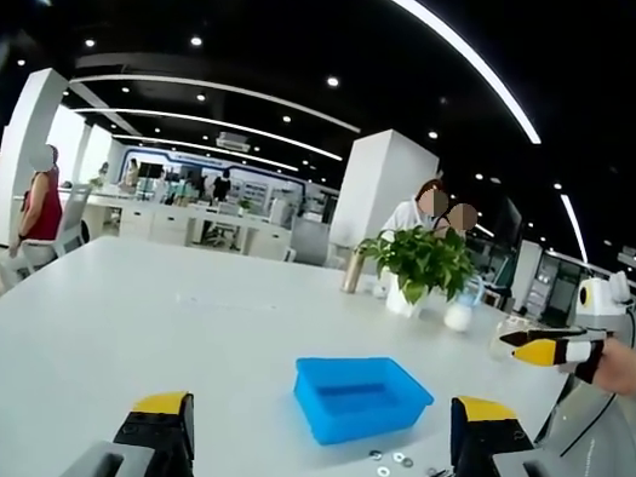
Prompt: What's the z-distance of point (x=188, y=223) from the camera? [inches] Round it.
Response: 96 inches.

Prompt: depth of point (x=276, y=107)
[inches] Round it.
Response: 143 inches.

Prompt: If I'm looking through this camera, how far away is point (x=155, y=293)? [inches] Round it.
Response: 20 inches.

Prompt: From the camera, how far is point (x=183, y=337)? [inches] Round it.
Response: 15 inches.

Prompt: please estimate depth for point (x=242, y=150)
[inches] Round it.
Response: 198 inches.

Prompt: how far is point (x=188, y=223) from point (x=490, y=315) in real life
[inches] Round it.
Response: 107 inches.

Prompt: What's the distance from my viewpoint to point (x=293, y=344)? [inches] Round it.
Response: 18 inches.

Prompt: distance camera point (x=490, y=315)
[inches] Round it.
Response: 46 inches.

